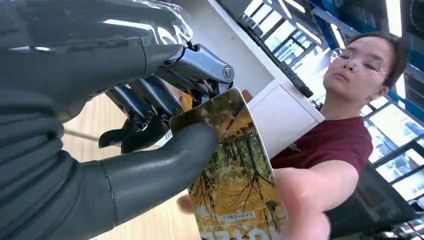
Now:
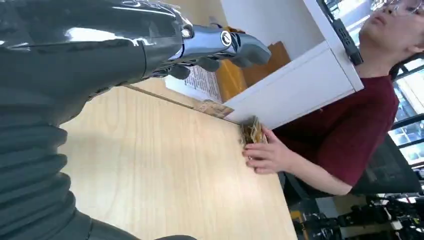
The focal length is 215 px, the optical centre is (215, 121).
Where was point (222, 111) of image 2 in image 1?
hidden
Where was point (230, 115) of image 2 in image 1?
hidden
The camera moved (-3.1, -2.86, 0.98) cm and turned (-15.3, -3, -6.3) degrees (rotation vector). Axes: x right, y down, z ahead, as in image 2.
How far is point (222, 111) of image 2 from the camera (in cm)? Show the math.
Match in image 1: hidden, so can't triangulate
Depth by eye ≈ 39.1 cm
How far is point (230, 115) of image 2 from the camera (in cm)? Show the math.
Match in image 1: hidden, so can't triangulate
Depth by eye ≈ 40.6 cm
